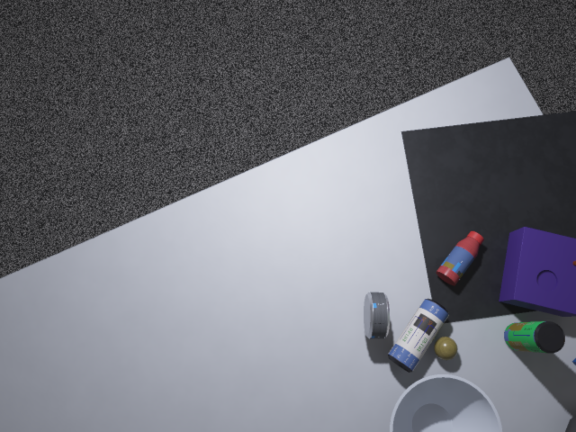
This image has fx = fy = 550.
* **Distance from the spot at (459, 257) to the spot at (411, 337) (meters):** 0.179
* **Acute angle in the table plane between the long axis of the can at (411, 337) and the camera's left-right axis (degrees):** 54
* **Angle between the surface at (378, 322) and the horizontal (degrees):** 20
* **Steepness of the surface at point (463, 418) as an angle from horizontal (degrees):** 50
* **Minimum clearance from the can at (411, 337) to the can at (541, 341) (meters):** 0.117
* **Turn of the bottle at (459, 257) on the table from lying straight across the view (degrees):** 51
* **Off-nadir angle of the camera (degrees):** 12
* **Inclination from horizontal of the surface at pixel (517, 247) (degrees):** 89
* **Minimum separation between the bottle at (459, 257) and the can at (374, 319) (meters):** 0.115
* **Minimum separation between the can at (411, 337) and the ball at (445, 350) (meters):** 0.009
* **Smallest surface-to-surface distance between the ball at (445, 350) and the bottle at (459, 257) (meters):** 0.098
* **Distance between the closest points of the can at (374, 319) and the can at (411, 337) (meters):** 0.024
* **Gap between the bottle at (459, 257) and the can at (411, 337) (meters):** 0.052
